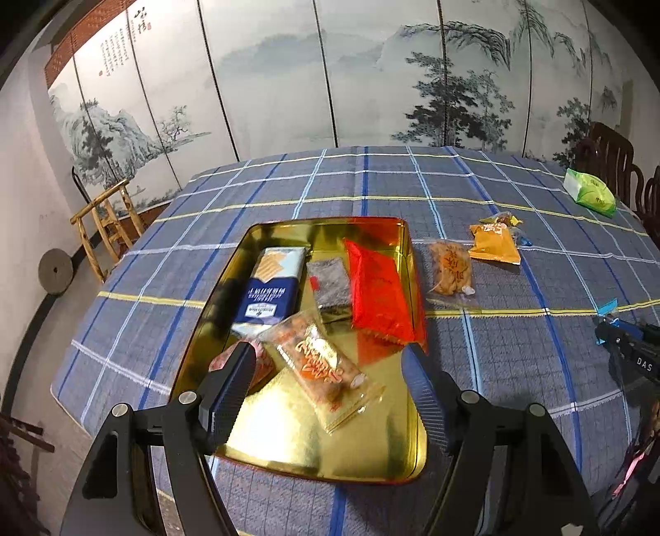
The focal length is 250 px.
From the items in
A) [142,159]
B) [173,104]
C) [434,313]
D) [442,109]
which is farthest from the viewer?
[142,159]

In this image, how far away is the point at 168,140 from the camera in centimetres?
105.2

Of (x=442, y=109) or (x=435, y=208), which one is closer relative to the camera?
(x=435, y=208)

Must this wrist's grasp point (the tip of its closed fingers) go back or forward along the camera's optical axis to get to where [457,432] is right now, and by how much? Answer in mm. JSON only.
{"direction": "back", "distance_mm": 71}

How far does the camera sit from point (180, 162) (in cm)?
115.4

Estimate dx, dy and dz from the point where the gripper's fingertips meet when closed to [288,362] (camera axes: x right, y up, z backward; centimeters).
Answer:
(-3.0, -2.8, -5.5)

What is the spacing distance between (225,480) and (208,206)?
1.519ft

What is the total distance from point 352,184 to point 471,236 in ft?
0.74

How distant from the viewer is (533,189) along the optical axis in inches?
14.61

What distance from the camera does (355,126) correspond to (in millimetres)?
956

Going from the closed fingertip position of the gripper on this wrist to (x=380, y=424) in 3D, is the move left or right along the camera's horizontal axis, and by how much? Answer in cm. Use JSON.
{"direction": "right", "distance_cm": 3.9}

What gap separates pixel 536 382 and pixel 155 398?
0.36 metres

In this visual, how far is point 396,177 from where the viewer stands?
0.43 metres

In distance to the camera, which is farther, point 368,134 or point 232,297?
point 368,134

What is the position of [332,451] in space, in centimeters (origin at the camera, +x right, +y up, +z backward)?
(0.3, -12.4, -15.4)

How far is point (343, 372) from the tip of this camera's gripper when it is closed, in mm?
60

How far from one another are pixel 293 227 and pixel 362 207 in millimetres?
132

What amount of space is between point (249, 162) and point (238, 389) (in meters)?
0.65

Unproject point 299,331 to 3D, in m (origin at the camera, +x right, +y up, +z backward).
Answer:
(-0.023, -0.040, -0.197)

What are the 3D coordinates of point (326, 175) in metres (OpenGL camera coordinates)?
(-0.004, 0.201, -0.462)

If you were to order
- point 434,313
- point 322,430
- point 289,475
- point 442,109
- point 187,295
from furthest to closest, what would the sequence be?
point 442,109
point 187,295
point 434,313
point 322,430
point 289,475

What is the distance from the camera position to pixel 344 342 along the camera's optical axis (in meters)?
0.22

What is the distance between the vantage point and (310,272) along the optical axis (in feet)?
0.80

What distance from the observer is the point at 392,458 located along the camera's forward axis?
0.14 metres

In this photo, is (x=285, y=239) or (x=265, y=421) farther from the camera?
(x=285, y=239)

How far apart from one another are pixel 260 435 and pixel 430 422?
0.487 feet

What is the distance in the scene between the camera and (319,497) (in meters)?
0.13
